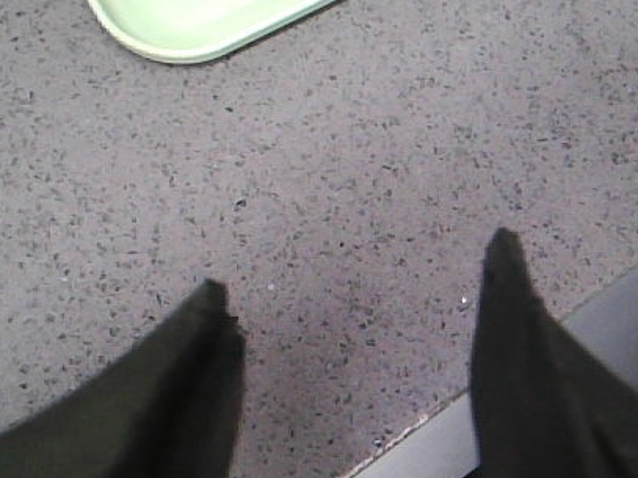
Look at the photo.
the spot at pixel [403, 260] distance from the spot at pixel [367, 105] (centimeters) = 6.3
camera range to the spot at pixel [403, 260] (centimeters) = 27.7
the spot at pixel [35, 461] camera distance (centimeters) = 7.6
camera range to the spot at pixel [203, 235] (centimeters) = 27.8
